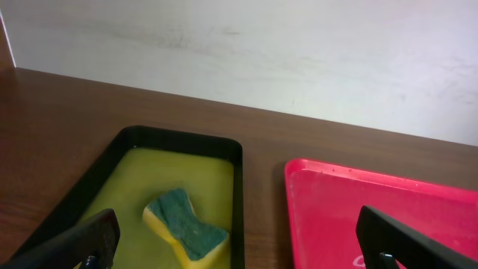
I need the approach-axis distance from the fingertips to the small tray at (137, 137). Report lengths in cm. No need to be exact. Approximately 27cm.
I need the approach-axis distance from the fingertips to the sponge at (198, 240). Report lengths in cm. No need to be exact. Approximately 10cm.
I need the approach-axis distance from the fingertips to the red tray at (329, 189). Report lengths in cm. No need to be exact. Approximately 24cm.
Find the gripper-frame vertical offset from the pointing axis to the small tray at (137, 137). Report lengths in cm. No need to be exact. Down by 10cm.
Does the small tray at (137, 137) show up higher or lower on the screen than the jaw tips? Higher.
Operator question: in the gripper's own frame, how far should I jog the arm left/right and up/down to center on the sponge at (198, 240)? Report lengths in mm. Left by 42mm / down by 132mm.
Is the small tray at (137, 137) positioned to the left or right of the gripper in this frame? Left.
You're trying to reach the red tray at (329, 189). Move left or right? Right.
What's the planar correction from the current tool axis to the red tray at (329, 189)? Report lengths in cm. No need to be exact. Right by 14cm / down by 18cm.
